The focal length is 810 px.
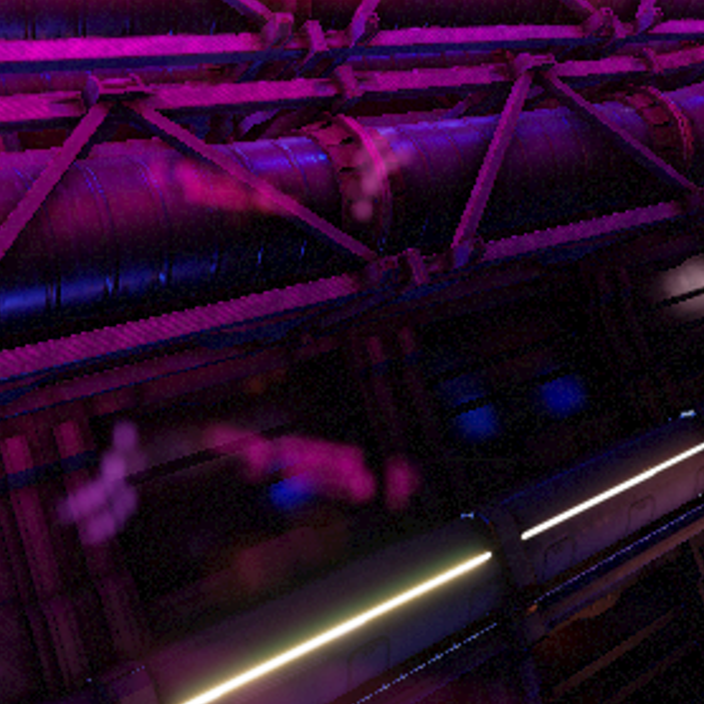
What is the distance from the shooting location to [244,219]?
702cm

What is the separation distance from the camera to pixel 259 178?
673 centimetres

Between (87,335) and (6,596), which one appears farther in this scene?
(6,596)

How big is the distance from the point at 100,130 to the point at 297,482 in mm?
5691

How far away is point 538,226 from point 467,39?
3033 mm

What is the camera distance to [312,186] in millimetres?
7468

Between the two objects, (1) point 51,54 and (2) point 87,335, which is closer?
(2) point 87,335

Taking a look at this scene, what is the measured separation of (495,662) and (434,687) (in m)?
1.46

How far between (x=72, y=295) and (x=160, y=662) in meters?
4.14

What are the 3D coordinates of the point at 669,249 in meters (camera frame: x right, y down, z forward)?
(5.98, -2.04, 16.29)

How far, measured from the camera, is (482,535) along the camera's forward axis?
35.1 ft

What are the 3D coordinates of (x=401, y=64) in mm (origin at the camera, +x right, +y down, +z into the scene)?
(633, -4067, 11308)

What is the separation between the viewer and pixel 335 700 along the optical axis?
9.46m

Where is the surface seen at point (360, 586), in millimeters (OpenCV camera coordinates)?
(35, 2668, 9597)

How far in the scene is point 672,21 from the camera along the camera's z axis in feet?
39.4

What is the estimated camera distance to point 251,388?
10754mm

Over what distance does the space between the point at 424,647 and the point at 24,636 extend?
15.1ft

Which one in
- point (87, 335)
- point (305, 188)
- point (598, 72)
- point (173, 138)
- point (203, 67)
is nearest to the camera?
point (87, 335)

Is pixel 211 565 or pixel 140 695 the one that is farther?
pixel 211 565

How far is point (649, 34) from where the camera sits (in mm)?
11596

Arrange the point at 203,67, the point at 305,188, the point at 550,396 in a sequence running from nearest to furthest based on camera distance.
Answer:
the point at 305,188 < the point at 203,67 < the point at 550,396

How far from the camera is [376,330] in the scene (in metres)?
11.5

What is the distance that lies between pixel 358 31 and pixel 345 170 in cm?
174
